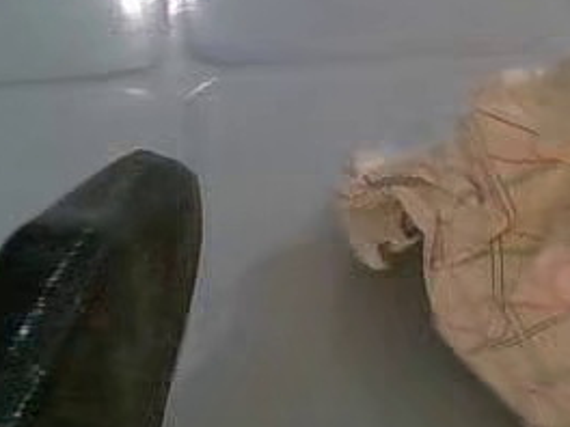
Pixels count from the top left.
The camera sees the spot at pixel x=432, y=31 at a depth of 19.8 cm.
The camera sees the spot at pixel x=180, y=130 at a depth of 15.9 cm.
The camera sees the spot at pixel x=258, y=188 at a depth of 15.2 cm.
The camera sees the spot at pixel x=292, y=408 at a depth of 12.3 cm.
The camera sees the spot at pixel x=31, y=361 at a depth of 6.6 cm.
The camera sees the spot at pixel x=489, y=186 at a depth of 12.7 cm.
